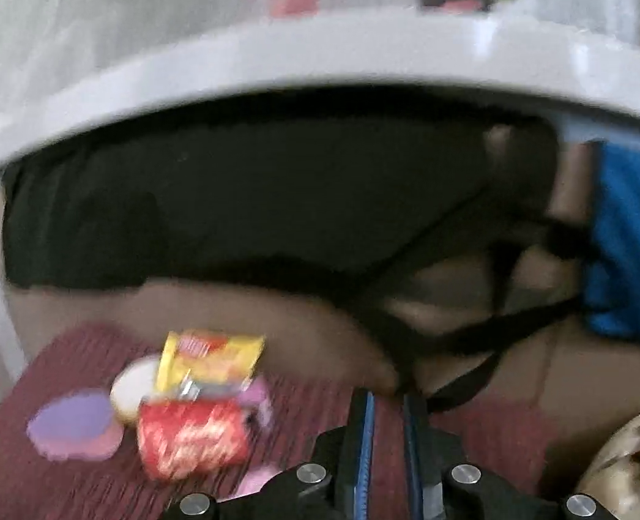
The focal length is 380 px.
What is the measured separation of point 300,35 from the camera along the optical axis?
0.784 feet

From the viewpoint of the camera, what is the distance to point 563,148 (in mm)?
227

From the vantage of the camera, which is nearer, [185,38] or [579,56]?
[579,56]

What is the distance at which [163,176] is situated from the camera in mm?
323

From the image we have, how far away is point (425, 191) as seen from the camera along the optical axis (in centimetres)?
26.0

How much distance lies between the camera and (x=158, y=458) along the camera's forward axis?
0.228 metres

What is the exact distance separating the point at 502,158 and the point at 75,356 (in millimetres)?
508

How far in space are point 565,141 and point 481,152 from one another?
0.068 meters

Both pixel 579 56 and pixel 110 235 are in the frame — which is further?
pixel 110 235

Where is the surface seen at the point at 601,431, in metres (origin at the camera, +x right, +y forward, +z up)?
(0.292, 0.283, -0.177)

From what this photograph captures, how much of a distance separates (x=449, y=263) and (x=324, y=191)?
11.3 centimetres

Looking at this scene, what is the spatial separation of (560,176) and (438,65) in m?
0.121

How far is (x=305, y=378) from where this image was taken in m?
0.374

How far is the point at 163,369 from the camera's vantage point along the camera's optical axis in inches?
13.61

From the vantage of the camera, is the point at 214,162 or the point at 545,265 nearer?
the point at 545,265

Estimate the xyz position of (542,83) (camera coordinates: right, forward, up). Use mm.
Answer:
(140, 199, 124)

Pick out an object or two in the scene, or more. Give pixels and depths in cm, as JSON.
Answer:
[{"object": "red can", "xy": [189, 438], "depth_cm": 24.3}, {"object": "purple sponge", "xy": [73, 426], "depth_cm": 27.5}, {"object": "black cloth", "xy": [238, 206], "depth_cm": 30.2}, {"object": "yellow wrapper", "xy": [213, 359], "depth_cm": 35.0}]

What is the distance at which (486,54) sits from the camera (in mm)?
205
